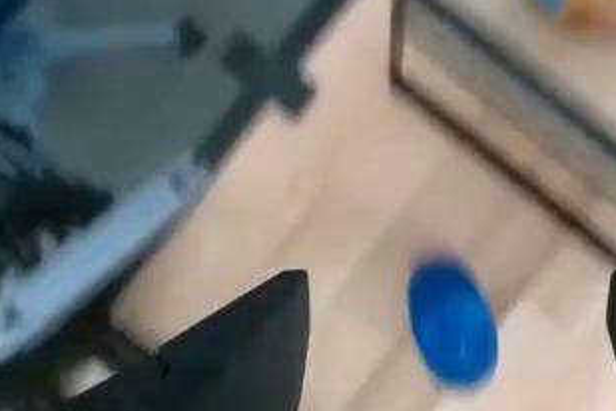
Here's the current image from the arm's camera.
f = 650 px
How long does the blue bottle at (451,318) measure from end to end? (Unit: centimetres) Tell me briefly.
Approximately 6.9 cm.
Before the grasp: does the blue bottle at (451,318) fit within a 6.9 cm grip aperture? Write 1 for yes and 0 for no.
1
